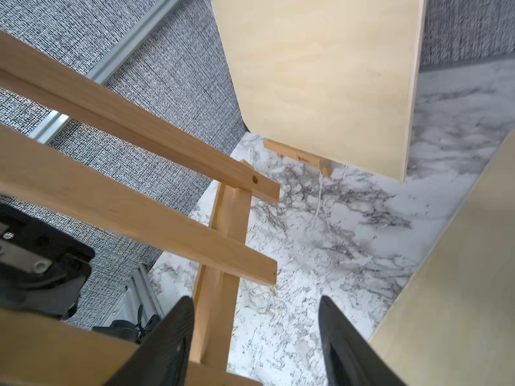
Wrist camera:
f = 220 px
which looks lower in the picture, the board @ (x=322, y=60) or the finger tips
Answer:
the finger tips
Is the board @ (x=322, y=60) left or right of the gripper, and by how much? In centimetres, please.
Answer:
right 9.7 centimetres
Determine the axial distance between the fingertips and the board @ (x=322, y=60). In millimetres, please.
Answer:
around 306 millimetres
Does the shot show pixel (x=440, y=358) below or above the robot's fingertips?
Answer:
below
